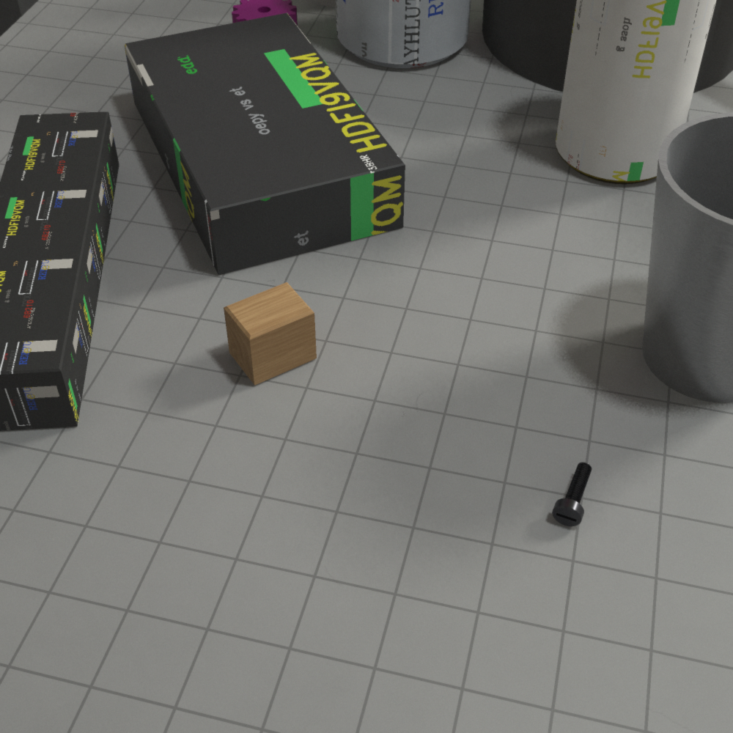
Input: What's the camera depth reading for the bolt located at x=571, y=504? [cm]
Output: 38.9 centimetres
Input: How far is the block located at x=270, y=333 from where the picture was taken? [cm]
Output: 43.3 centimetres
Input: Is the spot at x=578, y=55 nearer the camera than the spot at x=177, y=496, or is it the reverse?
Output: the spot at x=177, y=496
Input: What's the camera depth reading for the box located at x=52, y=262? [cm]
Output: 45.4 centimetres
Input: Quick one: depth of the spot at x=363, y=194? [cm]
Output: 50.2 centimetres
